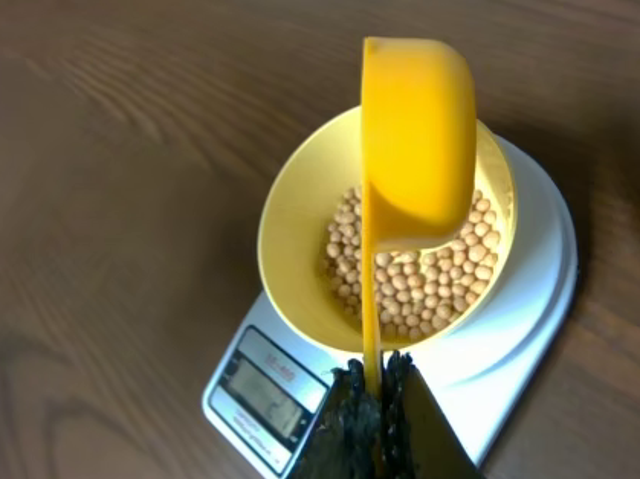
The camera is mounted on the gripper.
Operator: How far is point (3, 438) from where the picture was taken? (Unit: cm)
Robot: Depth: 39.8 centimeters.
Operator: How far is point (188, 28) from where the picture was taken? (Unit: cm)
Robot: Depth: 48.3 centimeters.
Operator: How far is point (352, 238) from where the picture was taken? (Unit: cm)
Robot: Depth: 25.5 centimeters.
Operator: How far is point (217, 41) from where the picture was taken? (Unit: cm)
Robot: Depth: 45.3 centimeters.
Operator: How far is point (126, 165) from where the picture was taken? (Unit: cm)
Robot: Depth: 44.8 centimeters.
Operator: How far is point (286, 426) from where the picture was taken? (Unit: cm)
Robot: Depth: 27.1 centimeters.
